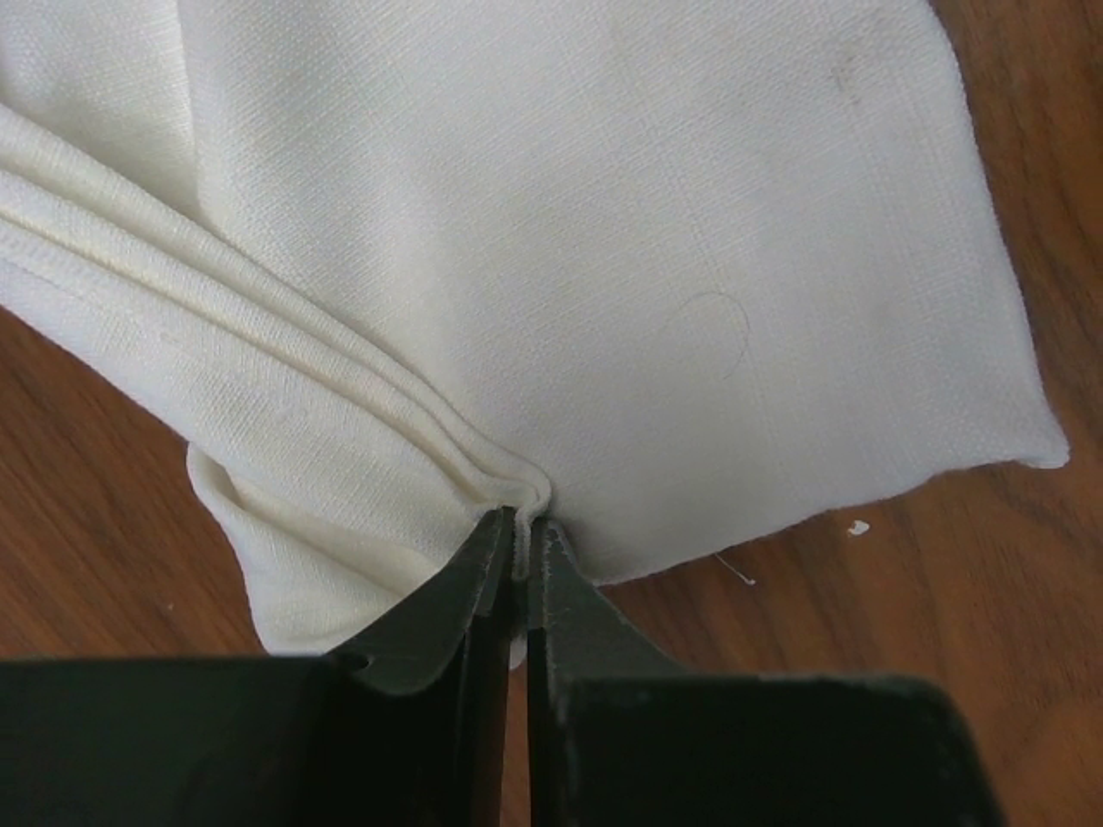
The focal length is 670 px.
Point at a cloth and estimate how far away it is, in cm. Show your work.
Pixel: (648, 271)
Endpoints: (31, 325), (1026, 325)
Apparent size = 1026 - 31 = 995 px
Actual size ≈ 18.9 cm
Distance from the camera = focal length · actual size / apparent size = 670 · 18.9 / 995 = 12.7 cm
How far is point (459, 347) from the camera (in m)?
0.138
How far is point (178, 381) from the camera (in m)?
0.135
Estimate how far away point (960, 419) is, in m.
0.118
